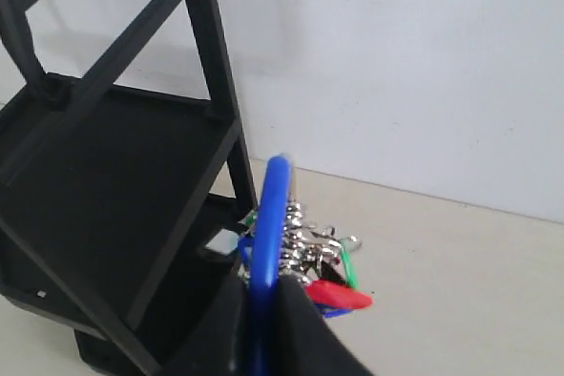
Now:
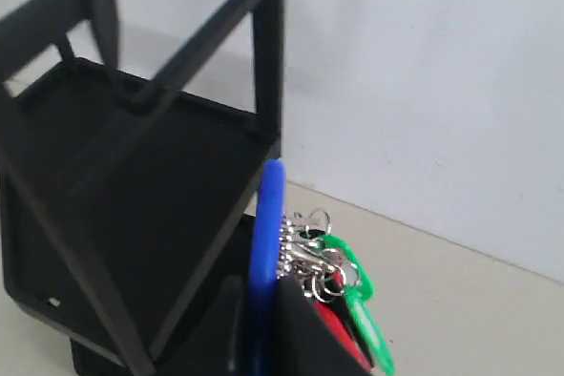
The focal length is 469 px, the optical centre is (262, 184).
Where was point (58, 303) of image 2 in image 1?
[44, 294]
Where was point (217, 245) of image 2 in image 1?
[184, 225]
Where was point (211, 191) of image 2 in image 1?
[175, 176]
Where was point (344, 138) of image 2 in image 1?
[306, 113]
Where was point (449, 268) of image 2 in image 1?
[422, 222]
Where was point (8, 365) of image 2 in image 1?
[19, 363]
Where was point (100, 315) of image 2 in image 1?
[71, 293]
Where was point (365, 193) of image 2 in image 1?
[336, 162]
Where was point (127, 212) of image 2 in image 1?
[100, 205]
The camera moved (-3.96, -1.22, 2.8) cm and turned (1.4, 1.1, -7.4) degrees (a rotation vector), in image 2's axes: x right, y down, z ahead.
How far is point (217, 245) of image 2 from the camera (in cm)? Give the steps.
In image 1: (184, 225)
Lens distortion: small
Without the rotation = (184, 225) rotated by (-1.4, -1.1, 7.4) degrees = (169, 226)
Shift in x = 169 - 217 = -48 px
Pixels from centre = 169 - 262 = -93 px
Depth = (focal length · move right - pixels from centre · move ahead) / shift = (469 · (-3.96) - (-93) · 2.8) / (-48) = (-1857.24 - (-260.4)) / (-48) = -1596.84 / (-48) = 33.3 cm
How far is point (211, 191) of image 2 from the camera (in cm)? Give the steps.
In image 1: (175, 176)
Lens distortion: small
Without the rotation = (175, 176) rotated by (-1.4, -1.1, 7.4) degrees = (167, 176)
Shift in x = 167 - 211 = -44 px
Pixels from centre = 167 - 262 = -95 px
Depth = (focal length · move right - pixels from centre · move ahead) / shift = (469 · (-3.96) - (-95) · 2.8) / (-44) = (-1857.24 - (-266)) / (-44) = -1591.24 / (-44) = 36.2 cm
